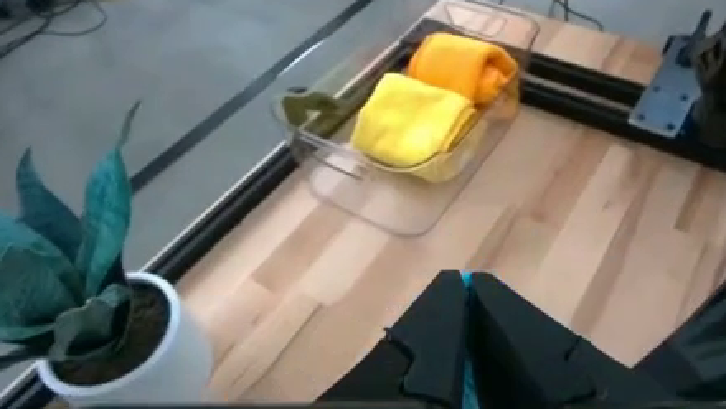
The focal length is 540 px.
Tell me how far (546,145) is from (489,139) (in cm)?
6.2

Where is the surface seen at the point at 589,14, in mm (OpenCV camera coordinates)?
(981, -825, 2209)

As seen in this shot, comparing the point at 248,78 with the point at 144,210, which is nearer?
the point at 144,210

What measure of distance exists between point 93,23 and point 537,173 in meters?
2.730

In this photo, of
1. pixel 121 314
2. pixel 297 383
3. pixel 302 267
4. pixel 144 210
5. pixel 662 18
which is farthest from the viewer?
pixel 662 18

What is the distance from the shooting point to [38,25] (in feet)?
8.908

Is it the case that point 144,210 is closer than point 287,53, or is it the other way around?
point 144,210

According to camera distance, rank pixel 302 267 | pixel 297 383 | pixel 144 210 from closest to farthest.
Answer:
pixel 297 383
pixel 302 267
pixel 144 210

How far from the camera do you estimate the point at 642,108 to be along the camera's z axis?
539 mm

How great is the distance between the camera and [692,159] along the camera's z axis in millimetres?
512

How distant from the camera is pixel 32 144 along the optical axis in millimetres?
2112

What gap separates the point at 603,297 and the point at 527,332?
1.324 feet

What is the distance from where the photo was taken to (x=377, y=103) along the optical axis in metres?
0.541

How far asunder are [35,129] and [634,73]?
2228 millimetres

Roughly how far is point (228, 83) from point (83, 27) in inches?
37.98

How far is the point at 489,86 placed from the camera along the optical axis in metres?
0.544

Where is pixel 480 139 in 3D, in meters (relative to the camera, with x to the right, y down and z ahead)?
(0.129, -0.071, 0.570)

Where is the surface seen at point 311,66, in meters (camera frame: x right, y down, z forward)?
(-0.209, -0.570, 2.237)

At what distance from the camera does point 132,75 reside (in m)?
2.353

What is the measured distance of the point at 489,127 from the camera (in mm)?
582

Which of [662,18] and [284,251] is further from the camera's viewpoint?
[662,18]

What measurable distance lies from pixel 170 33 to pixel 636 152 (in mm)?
2430

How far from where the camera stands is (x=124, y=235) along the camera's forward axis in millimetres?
332
